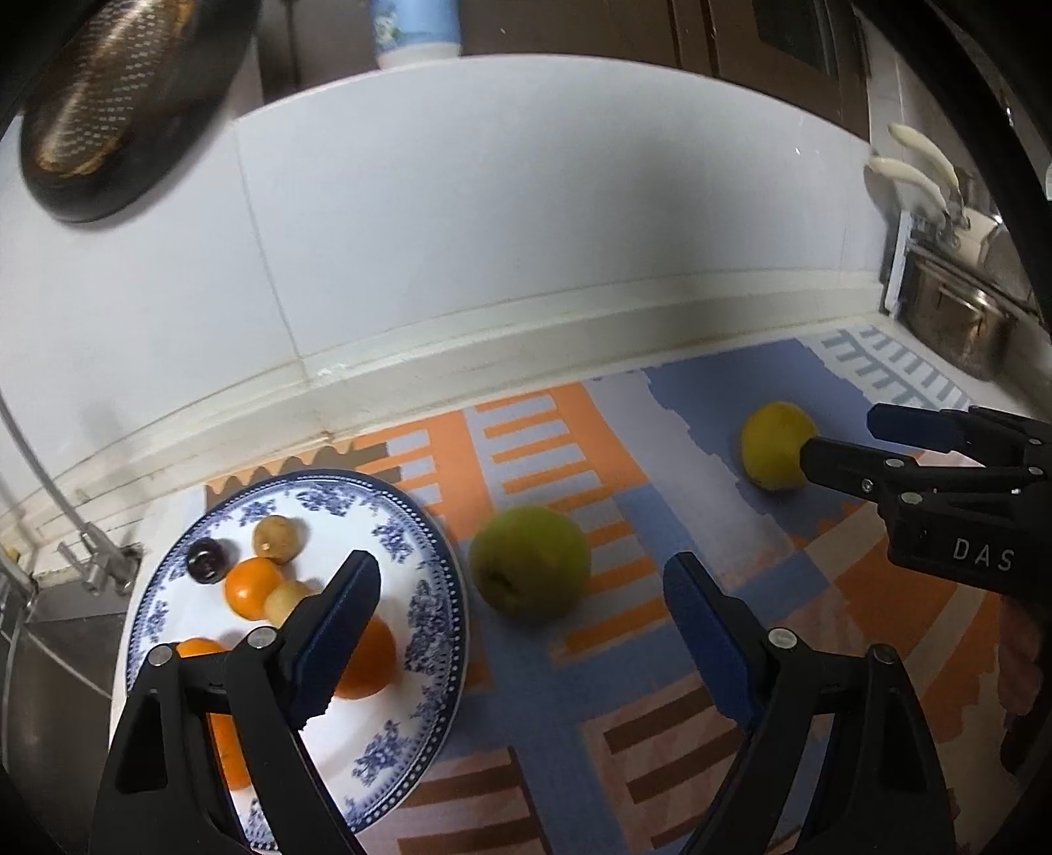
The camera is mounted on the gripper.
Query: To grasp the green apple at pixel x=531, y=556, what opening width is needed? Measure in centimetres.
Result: approximately 4.7cm
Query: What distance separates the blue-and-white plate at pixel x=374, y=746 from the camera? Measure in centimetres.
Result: approximately 11.5cm
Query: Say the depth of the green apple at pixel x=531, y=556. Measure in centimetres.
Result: approximately 14.2cm
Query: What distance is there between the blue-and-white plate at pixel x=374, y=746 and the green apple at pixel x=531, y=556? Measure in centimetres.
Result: approximately 9.9cm
